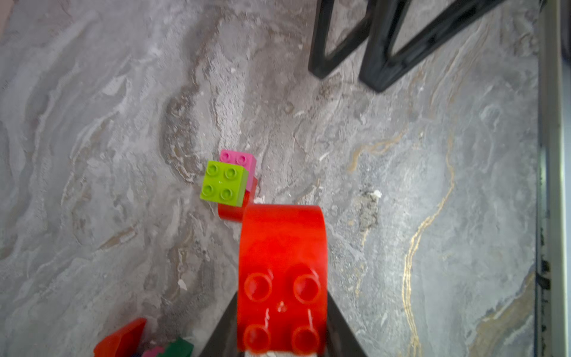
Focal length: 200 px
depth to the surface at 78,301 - 22.0 cm
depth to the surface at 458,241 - 18.7 cm
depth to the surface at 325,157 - 21.2 cm
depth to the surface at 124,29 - 26.8 cm
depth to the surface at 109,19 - 27.3 cm
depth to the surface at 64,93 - 26.3 cm
